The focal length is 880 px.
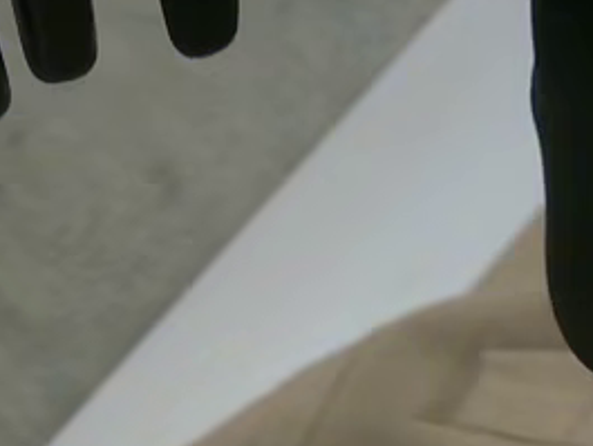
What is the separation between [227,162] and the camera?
711 millimetres

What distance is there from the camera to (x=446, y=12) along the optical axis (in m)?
0.87

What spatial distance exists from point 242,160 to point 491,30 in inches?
8.69

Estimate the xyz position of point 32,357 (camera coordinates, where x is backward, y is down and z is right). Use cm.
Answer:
(-58.2, 9.2, -18.1)

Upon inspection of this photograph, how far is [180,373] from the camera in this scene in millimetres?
549

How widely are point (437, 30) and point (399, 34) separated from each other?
0.04 meters

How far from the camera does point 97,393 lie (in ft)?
1.97

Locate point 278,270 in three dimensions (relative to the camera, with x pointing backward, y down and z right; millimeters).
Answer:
(-591, 32, -13)

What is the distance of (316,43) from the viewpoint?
79.3 cm

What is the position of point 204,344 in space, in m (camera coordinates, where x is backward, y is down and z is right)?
(-0.565, 0.079, -0.060)

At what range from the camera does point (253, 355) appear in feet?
1.67

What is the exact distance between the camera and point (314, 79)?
784 mm

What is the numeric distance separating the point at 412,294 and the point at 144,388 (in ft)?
0.67

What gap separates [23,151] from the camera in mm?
603

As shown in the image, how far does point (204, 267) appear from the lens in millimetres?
678

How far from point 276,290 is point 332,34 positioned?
0.32 meters

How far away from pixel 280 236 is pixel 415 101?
0.15 meters

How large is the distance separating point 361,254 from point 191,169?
8.21 inches
